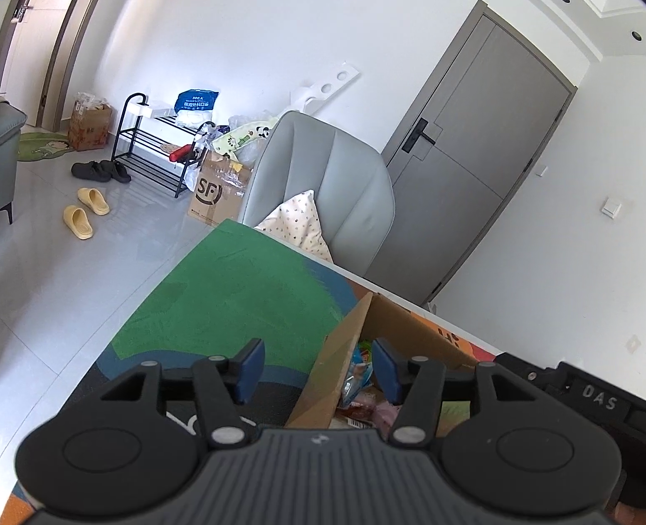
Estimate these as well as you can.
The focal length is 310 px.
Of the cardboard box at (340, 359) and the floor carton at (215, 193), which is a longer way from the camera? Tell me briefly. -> The floor carton is the more distant one.
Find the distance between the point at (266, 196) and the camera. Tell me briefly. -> About 0.719 meters from the camera.
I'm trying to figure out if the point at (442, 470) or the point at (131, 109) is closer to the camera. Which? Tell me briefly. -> The point at (442, 470), by the look of it.
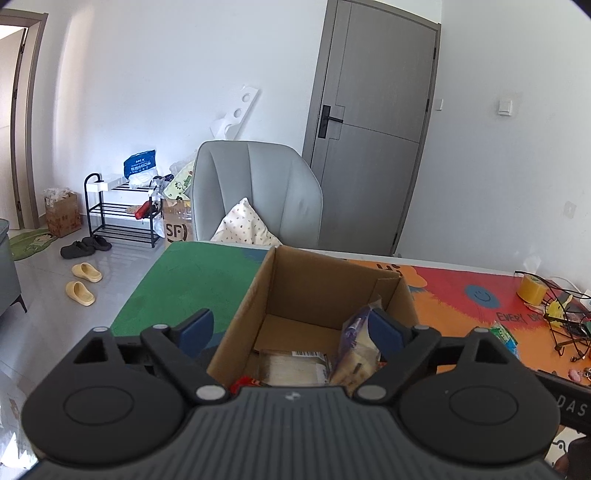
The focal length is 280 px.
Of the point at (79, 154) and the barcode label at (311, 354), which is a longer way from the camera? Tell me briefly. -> The point at (79, 154) is the more distant one.
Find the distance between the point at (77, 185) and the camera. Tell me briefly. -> About 1.796 meters from the camera.
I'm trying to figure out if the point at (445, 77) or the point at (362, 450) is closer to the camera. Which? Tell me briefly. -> The point at (362, 450), by the look of it.
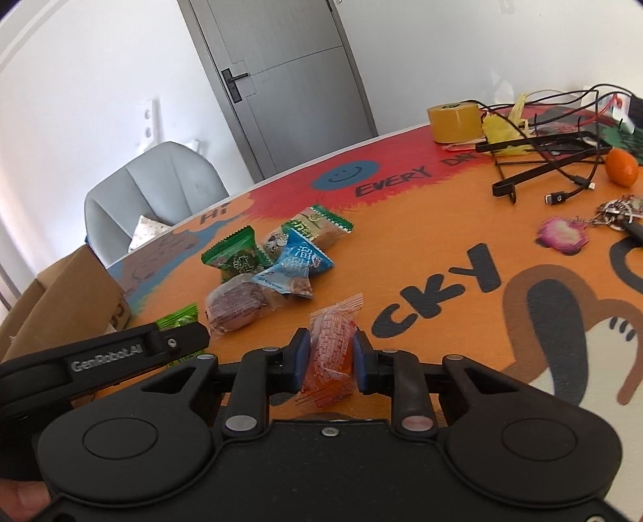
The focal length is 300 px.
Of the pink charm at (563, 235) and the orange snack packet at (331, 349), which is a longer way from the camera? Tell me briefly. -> The pink charm is the more distant one.
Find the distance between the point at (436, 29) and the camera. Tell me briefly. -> About 0.737 meters from the camera.
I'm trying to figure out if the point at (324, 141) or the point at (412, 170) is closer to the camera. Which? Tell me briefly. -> The point at (412, 170), by the look of it.
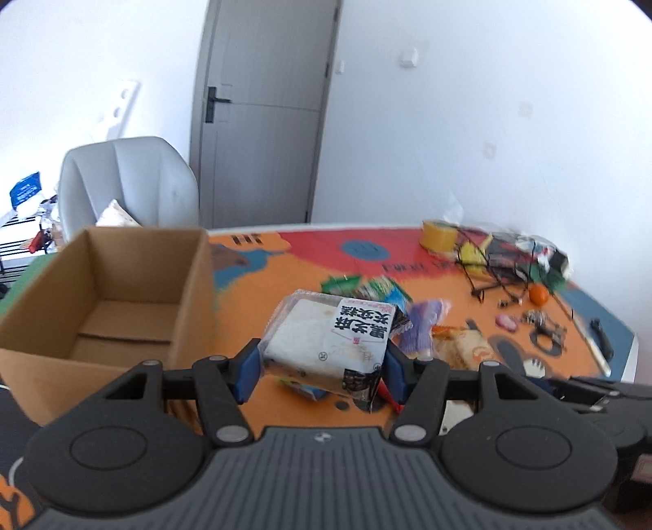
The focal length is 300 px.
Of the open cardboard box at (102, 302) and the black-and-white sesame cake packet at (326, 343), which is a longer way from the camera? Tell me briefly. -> The open cardboard box is the more distant one.
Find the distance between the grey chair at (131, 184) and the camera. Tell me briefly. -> About 0.771 meters from the camera.
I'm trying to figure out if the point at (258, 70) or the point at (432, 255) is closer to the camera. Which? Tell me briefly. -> The point at (432, 255), by the look of it.
